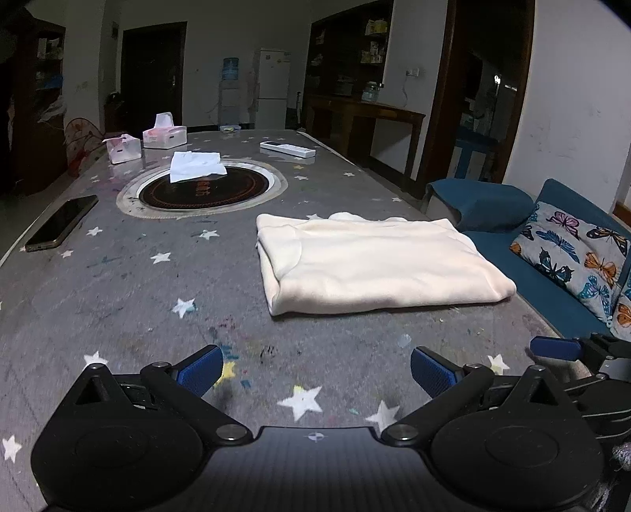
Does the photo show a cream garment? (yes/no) Yes
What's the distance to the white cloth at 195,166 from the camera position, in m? 0.549 m
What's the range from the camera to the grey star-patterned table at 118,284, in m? 0.244 m
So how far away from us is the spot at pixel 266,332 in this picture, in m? 0.224 m
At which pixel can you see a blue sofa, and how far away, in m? 544,284, 0.931 m
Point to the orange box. This image doesn't seem to have an orange box in it.
